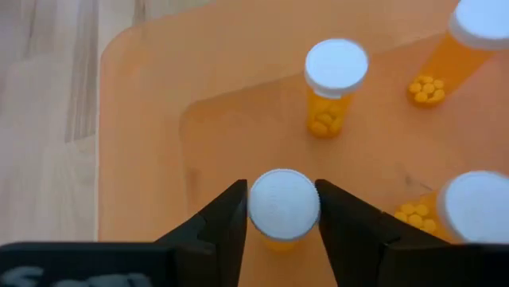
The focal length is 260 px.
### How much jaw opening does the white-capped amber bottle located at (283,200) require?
Something like 2.5 centimetres.

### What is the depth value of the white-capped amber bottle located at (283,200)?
Approximately 9.1 centimetres.

